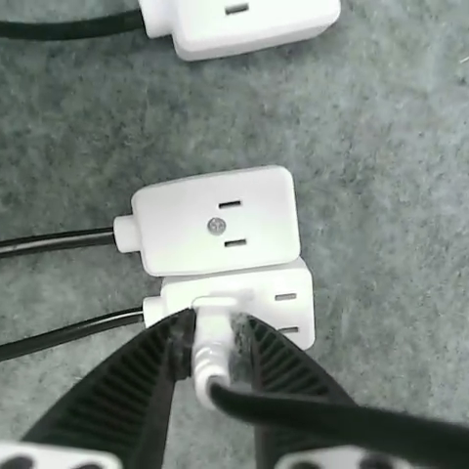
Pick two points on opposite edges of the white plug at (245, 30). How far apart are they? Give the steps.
Real size: about 5.2 cm
Endpoints: (146, 30), (324, 30)
Size in pixels = 324 - 146 = 178 px
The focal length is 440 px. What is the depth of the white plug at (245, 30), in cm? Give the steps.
Depth = focal length * real size / size in pixels = 440 * 5.2 / 178 = 12.9 cm
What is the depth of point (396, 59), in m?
0.14
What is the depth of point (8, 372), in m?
0.14
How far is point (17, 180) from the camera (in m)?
0.13
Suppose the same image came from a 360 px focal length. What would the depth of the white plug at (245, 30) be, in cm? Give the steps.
Depth = focal length * real size / size in pixels = 360 * 5.2 / 178 = 10.5 cm
